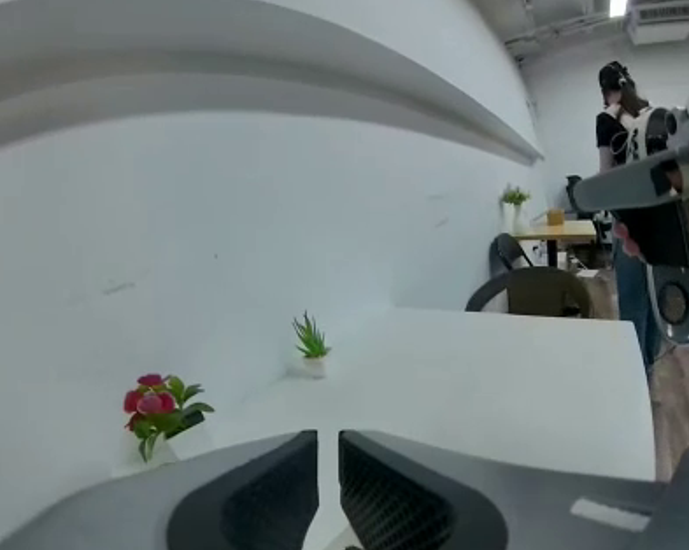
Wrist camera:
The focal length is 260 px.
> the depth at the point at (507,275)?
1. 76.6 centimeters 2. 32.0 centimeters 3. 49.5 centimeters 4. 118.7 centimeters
4.
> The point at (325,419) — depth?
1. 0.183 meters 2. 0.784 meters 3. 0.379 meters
3.
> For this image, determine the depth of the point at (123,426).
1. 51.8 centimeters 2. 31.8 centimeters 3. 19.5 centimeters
2.
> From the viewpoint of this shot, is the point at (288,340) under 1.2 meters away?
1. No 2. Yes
2.
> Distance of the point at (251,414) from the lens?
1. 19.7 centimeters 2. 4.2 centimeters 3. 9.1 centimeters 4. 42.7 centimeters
4.
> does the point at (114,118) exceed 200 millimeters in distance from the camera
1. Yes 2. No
1.
